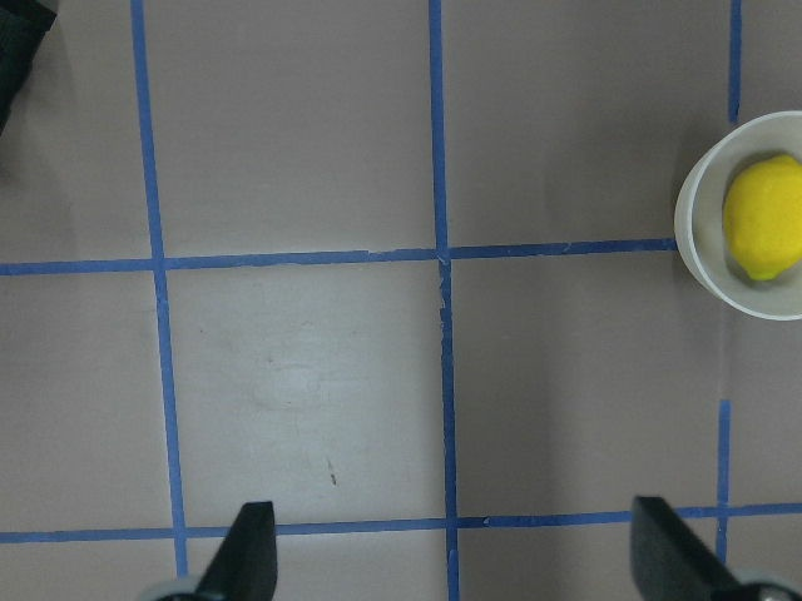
Relative to the gripper, where exactly is the bowl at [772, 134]: left/right, above/below, ahead/behind?
[1] left: 26 cm; up: 15 cm; forward: 30 cm
[2] right: 26 cm; down: 15 cm; forward: 30 cm
[3] left: 26 cm; down: 15 cm; forward: 30 cm
[4] right: 26 cm; up: 15 cm; forward: 30 cm
-> [4] right: 26 cm; up: 15 cm; forward: 30 cm
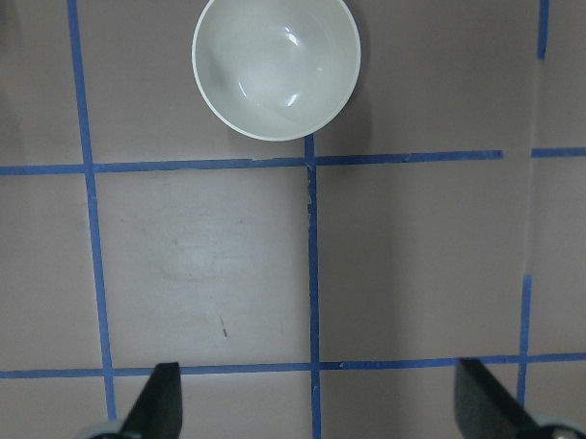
Relative to the gripper, where exactly is the bowl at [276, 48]: left/right, above/below, ahead/behind?
[1] left: 2 cm; down: 19 cm; forward: 33 cm
[2] left: 2 cm; up: 19 cm; forward: 33 cm
-> [2] left: 2 cm; up: 19 cm; forward: 33 cm
